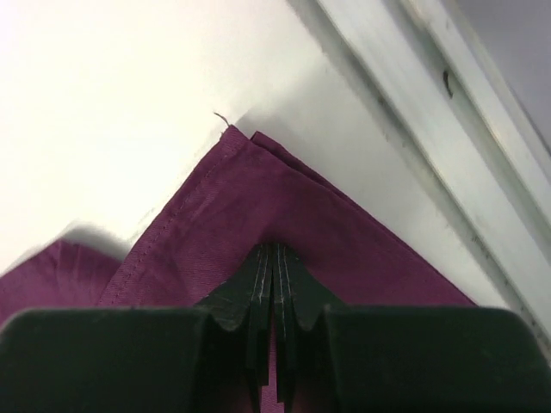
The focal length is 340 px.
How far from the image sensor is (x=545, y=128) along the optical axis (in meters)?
0.13

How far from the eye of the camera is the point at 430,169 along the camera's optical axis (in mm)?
137

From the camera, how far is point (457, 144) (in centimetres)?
13.4

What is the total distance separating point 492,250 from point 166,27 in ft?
0.53

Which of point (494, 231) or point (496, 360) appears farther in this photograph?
point (494, 231)

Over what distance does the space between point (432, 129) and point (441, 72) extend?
21 mm

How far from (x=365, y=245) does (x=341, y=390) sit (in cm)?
11.3

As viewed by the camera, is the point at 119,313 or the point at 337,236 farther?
the point at 337,236

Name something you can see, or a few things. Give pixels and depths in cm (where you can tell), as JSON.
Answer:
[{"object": "metal rail", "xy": [448, 112], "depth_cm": 13.1}, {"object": "loose thread", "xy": [222, 117]}]

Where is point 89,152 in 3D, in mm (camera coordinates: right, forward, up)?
(-75, 137, 21)

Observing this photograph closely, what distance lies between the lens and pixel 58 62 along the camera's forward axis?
0.13 meters

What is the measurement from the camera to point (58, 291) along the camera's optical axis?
0.492 ft

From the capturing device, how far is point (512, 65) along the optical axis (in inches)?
4.99

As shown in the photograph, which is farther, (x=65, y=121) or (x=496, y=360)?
(x=65, y=121)

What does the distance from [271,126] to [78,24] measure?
81 mm

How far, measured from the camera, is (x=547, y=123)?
13.2 centimetres

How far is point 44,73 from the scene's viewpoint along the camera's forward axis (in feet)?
0.42

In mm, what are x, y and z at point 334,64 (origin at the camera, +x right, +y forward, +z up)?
(23, 127, 53)
